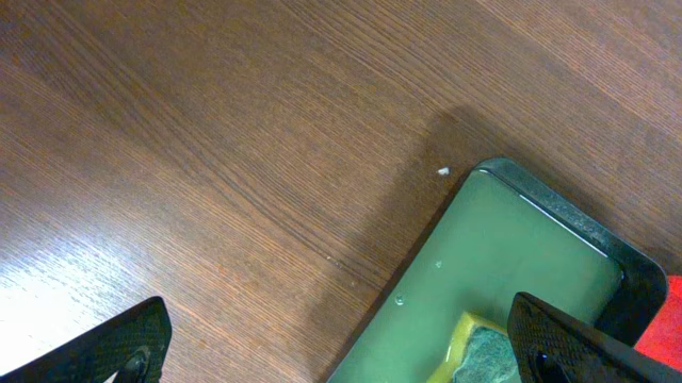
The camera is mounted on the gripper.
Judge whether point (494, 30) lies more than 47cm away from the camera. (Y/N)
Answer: N.
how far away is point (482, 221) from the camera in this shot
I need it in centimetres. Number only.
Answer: 30.7
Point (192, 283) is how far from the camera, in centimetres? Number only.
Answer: 30.3
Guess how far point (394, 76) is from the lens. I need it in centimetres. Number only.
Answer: 30.9
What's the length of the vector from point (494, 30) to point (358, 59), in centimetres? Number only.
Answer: 12.7
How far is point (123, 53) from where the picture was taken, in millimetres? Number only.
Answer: 303
